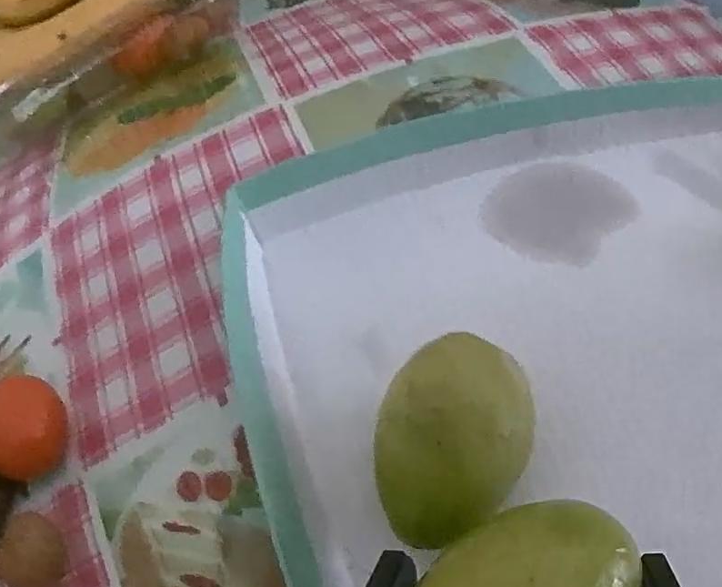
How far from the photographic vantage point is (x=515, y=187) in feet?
0.67

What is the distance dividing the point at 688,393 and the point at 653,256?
0.05 metres

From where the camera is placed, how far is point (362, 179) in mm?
201

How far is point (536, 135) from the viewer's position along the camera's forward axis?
20.3cm

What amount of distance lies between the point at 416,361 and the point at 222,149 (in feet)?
0.51

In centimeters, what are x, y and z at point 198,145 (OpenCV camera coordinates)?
(-7.7, -7.0, 24.6)

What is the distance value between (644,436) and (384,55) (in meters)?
0.21

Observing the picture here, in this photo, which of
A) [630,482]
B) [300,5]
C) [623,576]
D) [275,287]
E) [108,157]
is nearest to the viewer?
[623,576]

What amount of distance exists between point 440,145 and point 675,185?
0.10m

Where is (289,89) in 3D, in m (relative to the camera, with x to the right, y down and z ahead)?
(-0.038, -0.098, 0.256)

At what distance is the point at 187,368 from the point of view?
0.618 feet

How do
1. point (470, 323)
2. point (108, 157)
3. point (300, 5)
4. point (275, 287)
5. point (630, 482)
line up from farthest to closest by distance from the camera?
point (300, 5) > point (108, 157) > point (275, 287) > point (470, 323) > point (630, 482)

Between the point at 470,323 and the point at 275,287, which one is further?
the point at 275,287

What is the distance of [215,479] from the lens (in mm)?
164

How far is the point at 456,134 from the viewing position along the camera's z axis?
0.645 feet

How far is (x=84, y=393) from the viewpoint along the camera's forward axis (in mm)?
193

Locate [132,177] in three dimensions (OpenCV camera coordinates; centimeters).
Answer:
(-11.0, -5.8, 24.6)

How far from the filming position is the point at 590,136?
0.678 feet

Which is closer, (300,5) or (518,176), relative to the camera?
(518,176)

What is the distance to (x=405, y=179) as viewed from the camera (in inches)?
8.08

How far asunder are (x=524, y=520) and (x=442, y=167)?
0.14 m

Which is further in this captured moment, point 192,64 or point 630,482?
point 192,64

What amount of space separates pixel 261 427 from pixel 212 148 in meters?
0.15
